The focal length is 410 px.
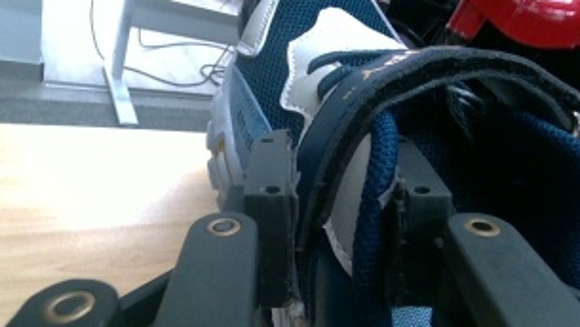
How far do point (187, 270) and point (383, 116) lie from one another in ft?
0.18

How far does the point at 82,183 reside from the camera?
0.42 m

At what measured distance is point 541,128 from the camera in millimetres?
101

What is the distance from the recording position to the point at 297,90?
0.14 m

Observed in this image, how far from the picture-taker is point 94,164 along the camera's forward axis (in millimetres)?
445

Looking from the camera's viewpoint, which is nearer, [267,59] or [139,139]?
[267,59]

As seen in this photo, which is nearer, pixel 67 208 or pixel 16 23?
pixel 67 208

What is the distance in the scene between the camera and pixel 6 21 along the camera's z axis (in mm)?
1413

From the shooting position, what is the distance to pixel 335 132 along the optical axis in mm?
92

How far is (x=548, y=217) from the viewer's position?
0.339 ft

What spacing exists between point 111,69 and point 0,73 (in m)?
0.38

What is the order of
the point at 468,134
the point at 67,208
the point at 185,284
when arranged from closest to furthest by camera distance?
1. the point at 185,284
2. the point at 468,134
3. the point at 67,208

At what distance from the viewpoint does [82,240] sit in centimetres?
36.6

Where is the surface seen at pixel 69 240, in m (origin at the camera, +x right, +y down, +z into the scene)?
(-0.191, 0.067, 0.361)

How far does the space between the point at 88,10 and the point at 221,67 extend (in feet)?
2.35

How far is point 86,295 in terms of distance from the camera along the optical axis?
2.44 inches

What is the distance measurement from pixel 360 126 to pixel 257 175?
0.083ft

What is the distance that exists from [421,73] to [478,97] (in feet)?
0.11

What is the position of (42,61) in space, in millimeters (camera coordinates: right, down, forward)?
(-923, -380, 1565)

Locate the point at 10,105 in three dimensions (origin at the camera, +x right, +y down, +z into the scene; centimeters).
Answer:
(-94.6, -19.6, 141.7)

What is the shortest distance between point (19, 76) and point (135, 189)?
55.75 inches

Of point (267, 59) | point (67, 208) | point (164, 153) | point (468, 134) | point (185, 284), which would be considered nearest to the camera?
point (185, 284)
